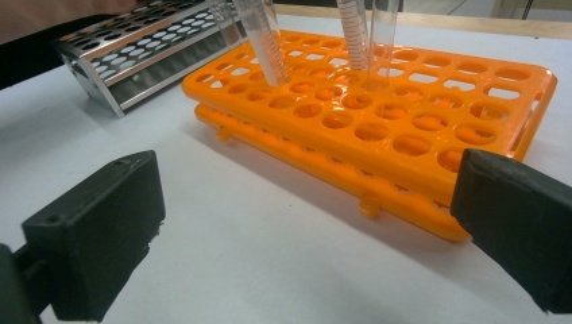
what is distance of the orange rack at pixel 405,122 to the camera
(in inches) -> 6.4 inches or so.
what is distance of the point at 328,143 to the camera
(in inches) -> 6.6 inches or so.
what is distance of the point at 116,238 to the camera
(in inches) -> 2.7 inches or so.
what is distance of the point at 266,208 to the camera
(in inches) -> 7.8 inches or so.
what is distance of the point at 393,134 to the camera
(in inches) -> 6.1 inches or so.
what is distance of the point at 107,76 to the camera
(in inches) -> 12.0 inches or so.
